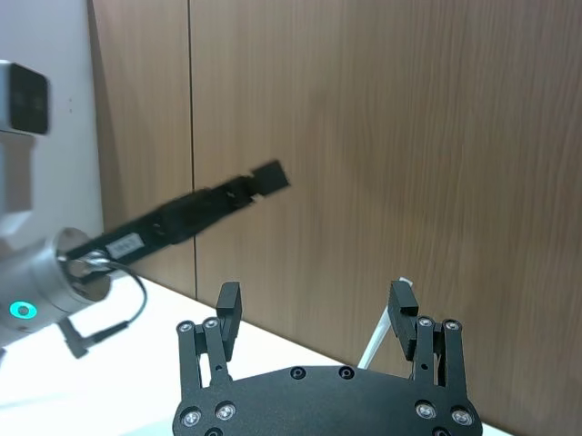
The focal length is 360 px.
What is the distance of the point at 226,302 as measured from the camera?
0.156m

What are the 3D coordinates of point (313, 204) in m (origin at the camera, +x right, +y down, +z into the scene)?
(0.028, -0.018, 0.482)

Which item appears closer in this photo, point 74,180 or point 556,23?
point 556,23

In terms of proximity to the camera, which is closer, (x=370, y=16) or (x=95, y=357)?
(x=370, y=16)

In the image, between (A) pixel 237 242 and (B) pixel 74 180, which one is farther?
(B) pixel 74 180

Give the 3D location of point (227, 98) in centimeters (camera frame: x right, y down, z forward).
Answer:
(-10.0, -18.4, 54.9)

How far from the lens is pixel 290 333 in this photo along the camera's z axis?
0.545 m

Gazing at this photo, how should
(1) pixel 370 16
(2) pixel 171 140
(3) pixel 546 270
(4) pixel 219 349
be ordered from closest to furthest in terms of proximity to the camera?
(4) pixel 219 349 → (3) pixel 546 270 → (1) pixel 370 16 → (2) pixel 171 140

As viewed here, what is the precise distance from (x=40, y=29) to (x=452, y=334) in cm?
88.2

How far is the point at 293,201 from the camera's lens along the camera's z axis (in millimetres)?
502

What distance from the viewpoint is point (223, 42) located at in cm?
53.7

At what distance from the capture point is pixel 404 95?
1.269ft

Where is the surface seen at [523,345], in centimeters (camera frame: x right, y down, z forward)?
(23.0, 12.7, 35.2)

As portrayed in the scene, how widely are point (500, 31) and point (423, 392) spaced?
1.136 feet

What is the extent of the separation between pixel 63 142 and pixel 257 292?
0.548 m

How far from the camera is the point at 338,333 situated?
48.9 centimetres

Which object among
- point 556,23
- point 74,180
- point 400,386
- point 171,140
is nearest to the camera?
point 400,386

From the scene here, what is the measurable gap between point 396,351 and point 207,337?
0.356 m

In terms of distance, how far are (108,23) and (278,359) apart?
725 mm

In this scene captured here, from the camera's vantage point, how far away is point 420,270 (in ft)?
1.330

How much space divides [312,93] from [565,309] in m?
0.358

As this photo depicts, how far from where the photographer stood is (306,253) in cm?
50.3

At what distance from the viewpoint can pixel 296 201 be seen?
0.499m
